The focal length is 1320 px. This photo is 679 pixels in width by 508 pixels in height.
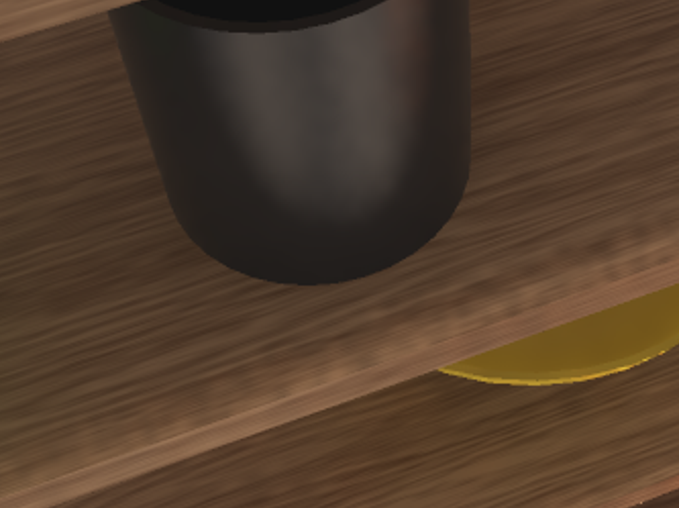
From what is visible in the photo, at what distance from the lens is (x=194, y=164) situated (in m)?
0.308

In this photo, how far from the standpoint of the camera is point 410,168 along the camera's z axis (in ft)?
1.020

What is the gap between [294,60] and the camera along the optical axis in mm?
269

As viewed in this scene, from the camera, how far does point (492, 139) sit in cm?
35.8

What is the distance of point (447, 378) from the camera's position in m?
0.482
